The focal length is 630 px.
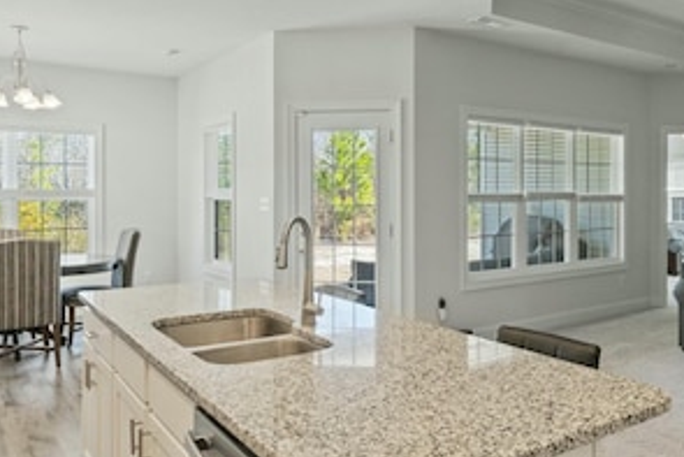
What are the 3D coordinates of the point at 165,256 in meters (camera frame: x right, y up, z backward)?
(-2.00, -0.28, -7.60)

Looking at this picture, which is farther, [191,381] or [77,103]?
[77,103]

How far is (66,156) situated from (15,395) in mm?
3298

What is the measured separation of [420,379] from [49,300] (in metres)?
4.19

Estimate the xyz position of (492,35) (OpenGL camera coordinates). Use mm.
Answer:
(1313, 1669, -5172)

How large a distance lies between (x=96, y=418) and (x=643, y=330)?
488 centimetres

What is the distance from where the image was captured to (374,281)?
529 centimetres

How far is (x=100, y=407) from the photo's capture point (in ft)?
9.03

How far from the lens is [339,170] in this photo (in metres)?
5.25

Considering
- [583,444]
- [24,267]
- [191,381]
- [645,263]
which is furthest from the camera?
[645,263]

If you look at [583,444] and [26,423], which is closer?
[583,444]

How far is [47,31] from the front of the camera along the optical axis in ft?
17.6

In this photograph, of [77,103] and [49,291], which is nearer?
[49,291]

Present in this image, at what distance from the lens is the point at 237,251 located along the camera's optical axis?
5973mm

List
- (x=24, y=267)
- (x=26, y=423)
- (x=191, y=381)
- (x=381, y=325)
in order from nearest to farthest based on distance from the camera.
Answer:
(x=191, y=381), (x=381, y=325), (x=26, y=423), (x=24, y=267)

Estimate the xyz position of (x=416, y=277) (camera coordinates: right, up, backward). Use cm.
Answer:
(63, -37, -511)

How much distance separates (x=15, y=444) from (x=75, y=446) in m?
0.34

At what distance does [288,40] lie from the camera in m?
5.21

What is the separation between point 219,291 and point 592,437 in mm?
2027

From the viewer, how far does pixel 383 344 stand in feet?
6.55

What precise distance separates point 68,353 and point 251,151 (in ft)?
7.30

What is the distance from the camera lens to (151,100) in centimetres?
742

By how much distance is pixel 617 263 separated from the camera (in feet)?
21.5
